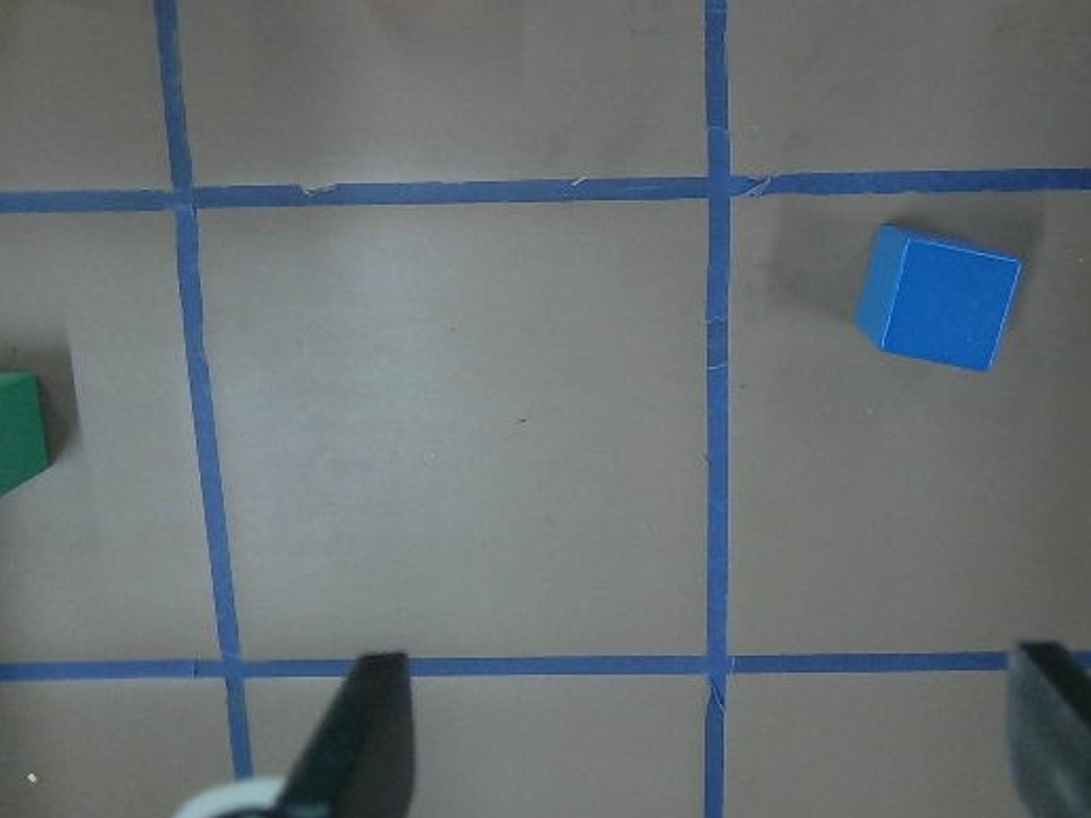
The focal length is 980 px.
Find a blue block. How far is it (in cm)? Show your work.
Position in the image: (938, 296)
Opposite edges: (865, 282), (1006, 317)
Apparent size = sqrt((1006 - 865)**2 + (317 - 282)**2) = 145 px
Physical size ~ 6.2 cm
Depth = focal length * physical size / apparent size = 980 * 6.2 / 145 = 41.9 cm
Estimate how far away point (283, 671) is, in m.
0.495
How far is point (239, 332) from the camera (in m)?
0.459
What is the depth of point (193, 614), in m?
0.489
